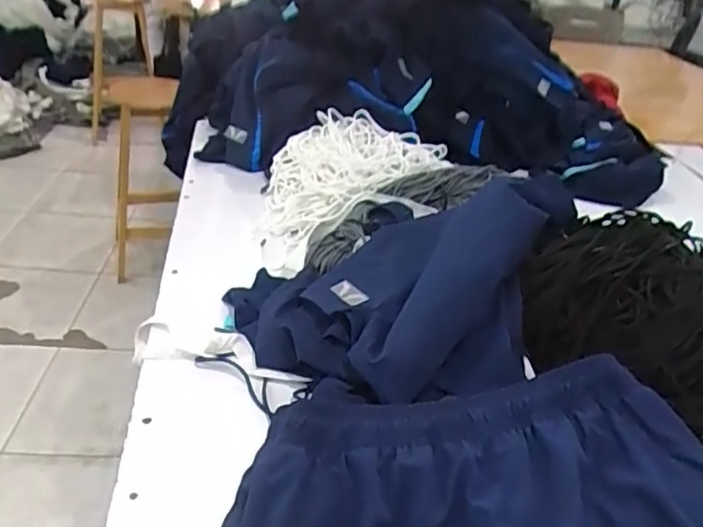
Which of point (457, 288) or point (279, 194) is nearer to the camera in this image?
point (457, 288)

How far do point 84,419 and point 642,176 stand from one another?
1427mm

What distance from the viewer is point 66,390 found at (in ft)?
5.29

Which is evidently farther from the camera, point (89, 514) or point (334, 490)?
point (89, 514)

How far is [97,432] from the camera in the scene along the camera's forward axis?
1495 millimetres

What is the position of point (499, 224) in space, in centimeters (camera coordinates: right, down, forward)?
(19.1, -5.0, 78.4)

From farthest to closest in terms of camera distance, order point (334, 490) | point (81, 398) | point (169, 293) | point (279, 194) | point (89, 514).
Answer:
1. point (81, 398)
2. point (89, 514)
3. point (279, 194)
4. point (169, 293)
5. point (334, 490)

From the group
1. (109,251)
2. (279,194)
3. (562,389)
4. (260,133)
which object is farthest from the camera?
(109,251)

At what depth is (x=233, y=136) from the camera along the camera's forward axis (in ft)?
3.97

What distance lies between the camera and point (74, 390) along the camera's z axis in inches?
63.79

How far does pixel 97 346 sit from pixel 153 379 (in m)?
1.19

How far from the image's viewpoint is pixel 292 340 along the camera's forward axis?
699mm

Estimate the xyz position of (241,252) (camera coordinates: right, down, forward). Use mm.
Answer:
(-178, -17, 984)

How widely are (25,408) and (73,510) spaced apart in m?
0.31

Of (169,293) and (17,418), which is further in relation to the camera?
(17,418)

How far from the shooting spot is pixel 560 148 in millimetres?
1385

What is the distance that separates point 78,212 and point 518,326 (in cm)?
200.5

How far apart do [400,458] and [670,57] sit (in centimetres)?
261.2

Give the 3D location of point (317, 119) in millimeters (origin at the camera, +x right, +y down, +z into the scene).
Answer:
(-63, -269, 1142)

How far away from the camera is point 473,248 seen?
29.97 inches

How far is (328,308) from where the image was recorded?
2.460 feet

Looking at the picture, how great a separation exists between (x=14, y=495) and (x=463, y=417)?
126.6cm

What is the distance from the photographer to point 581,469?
51.5cm
